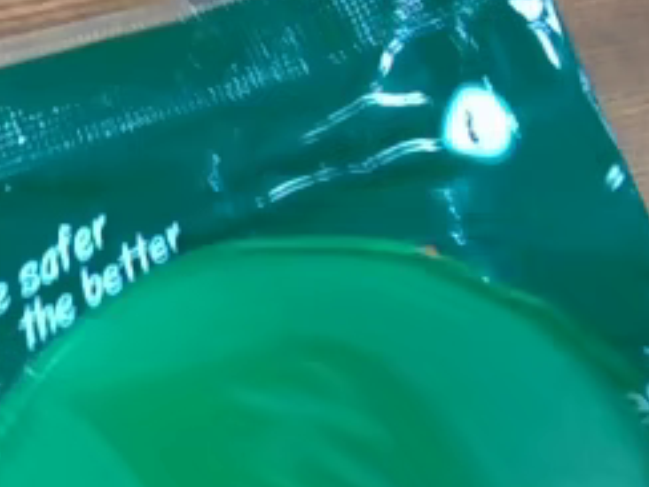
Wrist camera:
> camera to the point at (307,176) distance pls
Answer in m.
Around 0.179 meters
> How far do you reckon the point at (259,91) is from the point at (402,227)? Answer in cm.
Around 4.1 centimeters
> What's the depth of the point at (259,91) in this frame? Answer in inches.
Around 7.2 inches
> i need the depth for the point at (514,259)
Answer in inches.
Around 7.3 inches
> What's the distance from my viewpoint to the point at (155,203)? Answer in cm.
Around 16.6 centimeters
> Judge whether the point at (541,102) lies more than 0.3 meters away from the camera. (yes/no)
No
